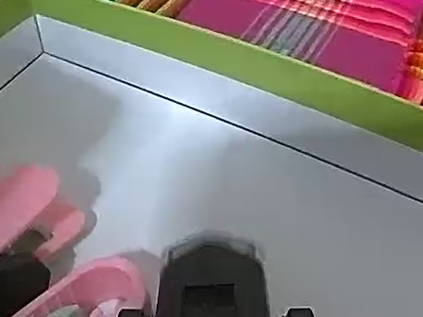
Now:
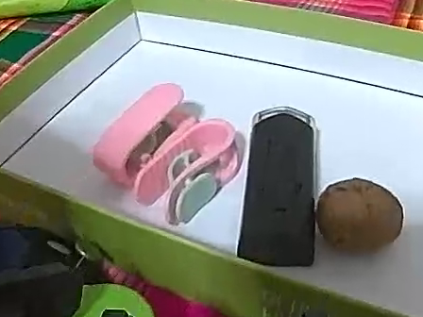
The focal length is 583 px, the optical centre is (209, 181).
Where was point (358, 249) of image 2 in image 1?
out of view
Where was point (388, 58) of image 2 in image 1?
[410, 152]
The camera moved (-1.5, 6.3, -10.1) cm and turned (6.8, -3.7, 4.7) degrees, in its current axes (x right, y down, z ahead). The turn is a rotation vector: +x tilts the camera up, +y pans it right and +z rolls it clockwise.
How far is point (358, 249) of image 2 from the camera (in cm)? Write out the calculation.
In image 1: out of view, so can't triangulate
Depth ≈ 19.5 cm
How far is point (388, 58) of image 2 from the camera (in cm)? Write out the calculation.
In image 1: (410, 152)
Lens distortion: too large to triangulate
Depth ≈ 25.9 cm
